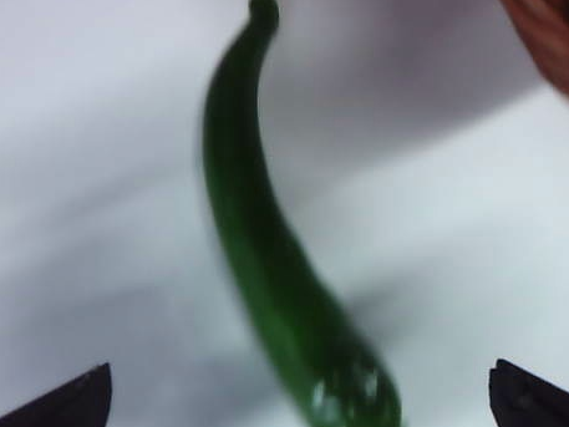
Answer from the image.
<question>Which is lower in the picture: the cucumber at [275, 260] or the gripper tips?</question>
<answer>the gripper tips</answer>
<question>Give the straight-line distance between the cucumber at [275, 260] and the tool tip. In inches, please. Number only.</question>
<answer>1.9</answer>
